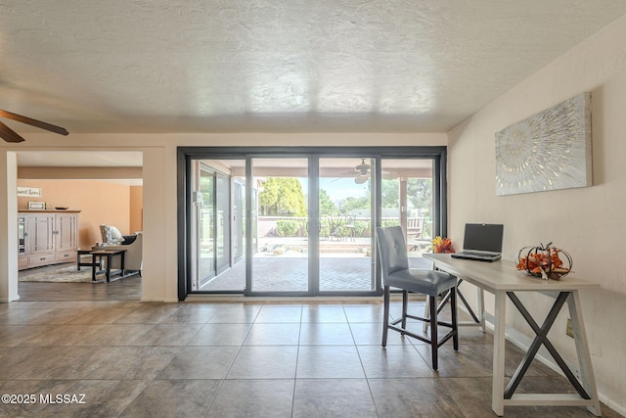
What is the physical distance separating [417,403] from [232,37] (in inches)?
104

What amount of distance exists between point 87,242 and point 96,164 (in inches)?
120

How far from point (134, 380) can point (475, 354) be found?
2.76 metres

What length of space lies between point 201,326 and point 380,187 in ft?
9.51

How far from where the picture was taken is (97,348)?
283 cm

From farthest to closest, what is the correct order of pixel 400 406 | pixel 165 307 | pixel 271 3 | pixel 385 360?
pixel 165 307, pixel 385 360, pixel 400 406, pixel 271 3

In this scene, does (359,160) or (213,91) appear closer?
(213,91)

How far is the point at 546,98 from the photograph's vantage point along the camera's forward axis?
8.05 ft

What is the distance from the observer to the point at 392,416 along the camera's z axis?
1894 millimetres

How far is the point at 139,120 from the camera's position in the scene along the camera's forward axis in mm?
3730

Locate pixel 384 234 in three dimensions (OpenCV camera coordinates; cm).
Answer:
(67, 24, 289)

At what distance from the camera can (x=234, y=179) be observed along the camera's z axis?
6234 millimetres

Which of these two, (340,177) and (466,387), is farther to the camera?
(340,177)

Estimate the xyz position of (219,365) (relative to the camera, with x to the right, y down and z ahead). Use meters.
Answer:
(-0.76, 1.27, 2.52)

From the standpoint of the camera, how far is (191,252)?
14.7 feet

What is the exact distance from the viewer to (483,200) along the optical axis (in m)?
3.40

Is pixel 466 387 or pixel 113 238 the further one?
pixel 113 238

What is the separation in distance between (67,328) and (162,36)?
3192mm

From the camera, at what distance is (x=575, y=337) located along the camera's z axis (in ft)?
6.29

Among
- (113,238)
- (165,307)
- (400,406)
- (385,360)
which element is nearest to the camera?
(400,406)

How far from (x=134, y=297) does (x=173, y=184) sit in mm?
1804

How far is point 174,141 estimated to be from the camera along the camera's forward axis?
4.33 metres

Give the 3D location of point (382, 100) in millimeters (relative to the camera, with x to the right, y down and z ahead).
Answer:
(693, -1076, 3086)
